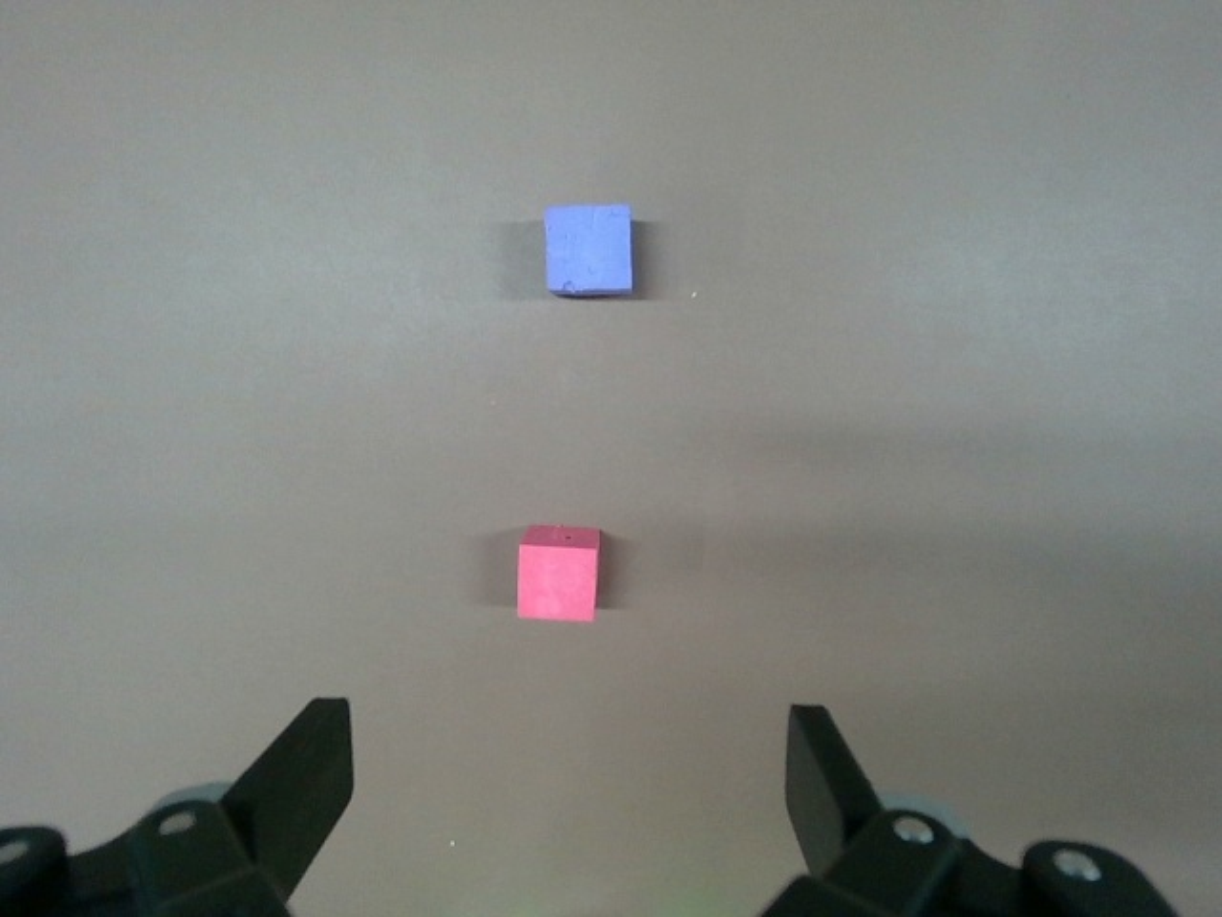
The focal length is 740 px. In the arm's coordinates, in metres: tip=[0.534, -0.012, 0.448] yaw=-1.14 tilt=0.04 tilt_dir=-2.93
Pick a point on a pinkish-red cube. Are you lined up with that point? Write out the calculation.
Pinkish-red cube: pixel (558, 554)
Where the gripper would land: (609, 471)
Gap right in the picture ≈ -0.040 m
Gap up in the picture ≈ -0.056 m
Picture right, in the arm's axes = (cos(yaw), sin(yaw)) = (cos(-1.14), sin(-1.14)) = (0.418, -0.909)
Picture up, in the arm's axes = (-sin(yaw), cos(yaw)) = (0.909, 0.418)
Move = gap right * picture right + gap up * picture up = -0.040 * (0.418, -0.909) + (-0.056) * (0.909, 0.418) = (-0.068, 0.013) m
Target = tip + move = (0.534, -0.012) + (-0.068, 0.013) = (0.466, 0.001) m
Length of the move = sqrt((-0.068)^2 + 0.013^2) = 0.069 m
Lined up (within 0.02 m)? 0.069 >= 0.02, so no
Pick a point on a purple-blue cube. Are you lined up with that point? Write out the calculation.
Purple-blue cube: pixel (587, 234)
Where the gripper would land: (609, 471)
Gap right in the picture ≈ -0.011 m
Gap up in the picture ≈ 0.180 m
Picture right, in the arm's axes = (cos(yaw), sin(yaw)) = (cos(-1.14), sin(-1.14)) = (0.418, -0.909)
Picture up, in the arm's axes = (-sin(yaw), cos(yaw)) = (0.909, 0.418)
Move = gap right * picture right + gap up * picture up = -0.011 * (0.418, -0.909) + 0.180 * (0.909, 0.418) = (0.159, 0.085) m
Target = tip + move = (0.534, -0.012) + (0.159, 0.085) = (0.693, 0.073) m
Length of the move = sqrt(0.159^2 + 0.085^2) = 0.180 m
Lined up (within 0.02 m)? 0.180 >= 0.02, so no
